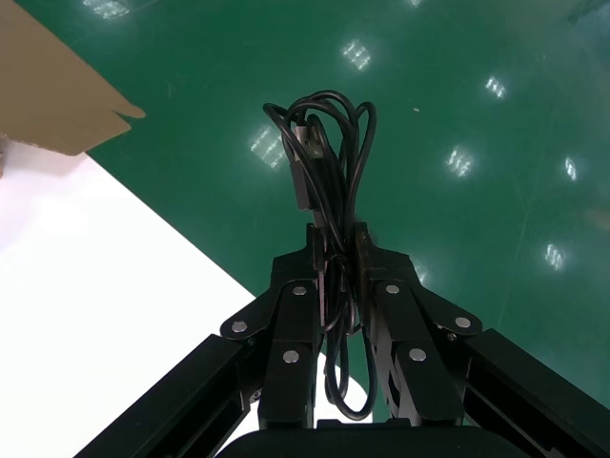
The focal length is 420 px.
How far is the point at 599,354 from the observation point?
738 mm

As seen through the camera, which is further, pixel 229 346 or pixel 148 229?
pixel 148 229

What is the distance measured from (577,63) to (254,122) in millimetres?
825

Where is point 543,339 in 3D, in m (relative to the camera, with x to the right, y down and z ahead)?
(0.412, 0.190, 0.704)

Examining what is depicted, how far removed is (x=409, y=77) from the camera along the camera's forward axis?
77.8cm

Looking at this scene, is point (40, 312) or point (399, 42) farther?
point (399, 42)

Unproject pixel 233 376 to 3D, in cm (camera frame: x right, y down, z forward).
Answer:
(-1.6, 3.3, 9.2)

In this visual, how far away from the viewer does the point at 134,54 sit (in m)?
0.524

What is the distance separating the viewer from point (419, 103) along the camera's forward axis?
77.0cm

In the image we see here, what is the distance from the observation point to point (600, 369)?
72.8 centimetres

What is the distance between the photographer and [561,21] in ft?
3.179

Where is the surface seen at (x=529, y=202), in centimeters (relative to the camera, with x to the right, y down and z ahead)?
(43.8, -5.1, 80.0)

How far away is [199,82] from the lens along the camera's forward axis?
560 millimetres

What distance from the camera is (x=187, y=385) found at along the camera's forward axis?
83 mm

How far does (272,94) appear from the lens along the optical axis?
2.021 ft

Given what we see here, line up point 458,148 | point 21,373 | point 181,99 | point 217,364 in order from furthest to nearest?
point 458,148 > point 181,99 > point 21,373 > point 217,364

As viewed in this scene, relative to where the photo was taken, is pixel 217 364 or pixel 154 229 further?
pixel 154 229

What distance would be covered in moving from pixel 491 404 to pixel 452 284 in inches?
23.88

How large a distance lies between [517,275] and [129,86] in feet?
2.256

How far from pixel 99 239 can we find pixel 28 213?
2.67 inches

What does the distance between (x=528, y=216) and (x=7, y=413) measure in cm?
82.9

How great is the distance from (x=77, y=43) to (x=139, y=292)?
306mm

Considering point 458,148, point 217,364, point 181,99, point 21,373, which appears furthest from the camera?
point 458,148
